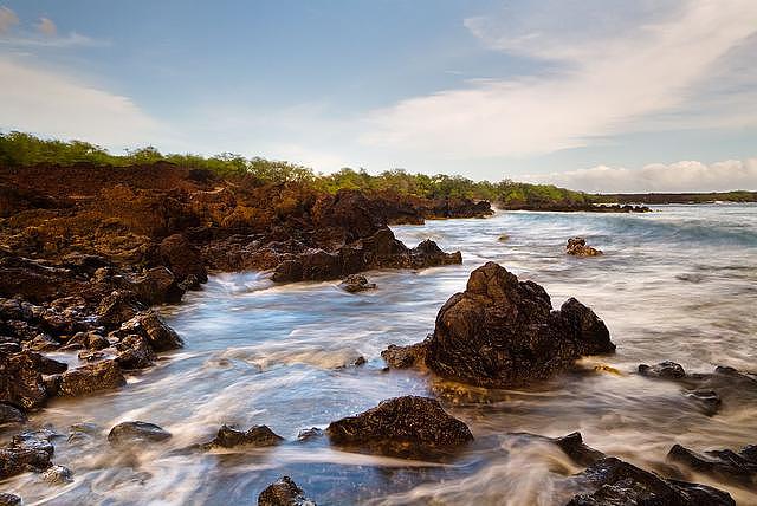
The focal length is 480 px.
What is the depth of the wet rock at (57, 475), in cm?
341.2
